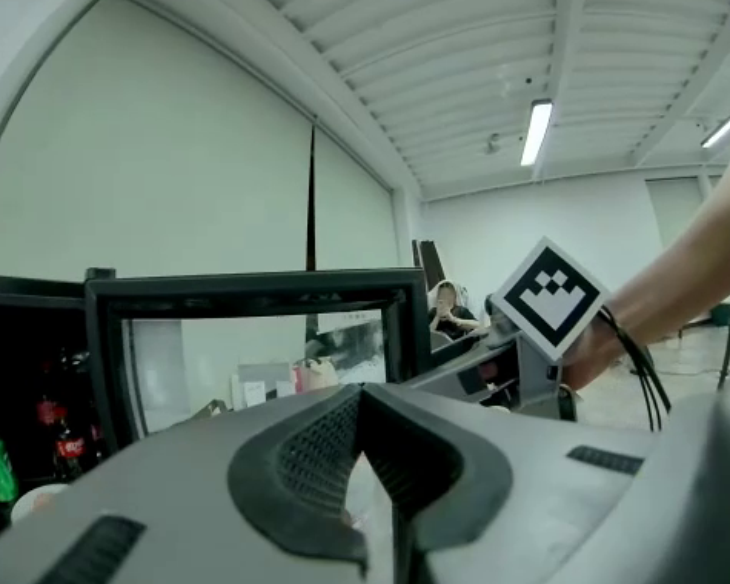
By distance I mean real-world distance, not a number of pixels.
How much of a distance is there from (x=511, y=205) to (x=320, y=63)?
360.8cm

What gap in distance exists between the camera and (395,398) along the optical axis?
9.4cm

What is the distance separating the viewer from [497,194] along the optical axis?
11.700ft

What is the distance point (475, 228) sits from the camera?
3.71m

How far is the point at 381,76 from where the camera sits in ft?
5.21

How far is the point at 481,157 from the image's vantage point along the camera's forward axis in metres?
2.97

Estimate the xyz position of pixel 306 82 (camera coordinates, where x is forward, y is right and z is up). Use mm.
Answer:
(1327, -445, 1587)

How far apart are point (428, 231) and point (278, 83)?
335.0 centimetres

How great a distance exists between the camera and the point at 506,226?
3494mm

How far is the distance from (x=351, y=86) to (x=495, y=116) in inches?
67.68

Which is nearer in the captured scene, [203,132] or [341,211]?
[203,132]

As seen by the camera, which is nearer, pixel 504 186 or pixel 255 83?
pixel 255 83

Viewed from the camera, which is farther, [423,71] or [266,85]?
[423,71]

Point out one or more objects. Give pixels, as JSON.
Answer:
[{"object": "hinge stand red-labelled bottles", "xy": [65, 431]}]

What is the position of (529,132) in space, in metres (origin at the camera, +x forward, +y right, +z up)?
(1.807, 1.750, 1.634)

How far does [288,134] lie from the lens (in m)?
1.48

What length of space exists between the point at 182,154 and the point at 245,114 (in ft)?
1.87

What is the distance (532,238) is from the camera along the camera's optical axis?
129.98 inches
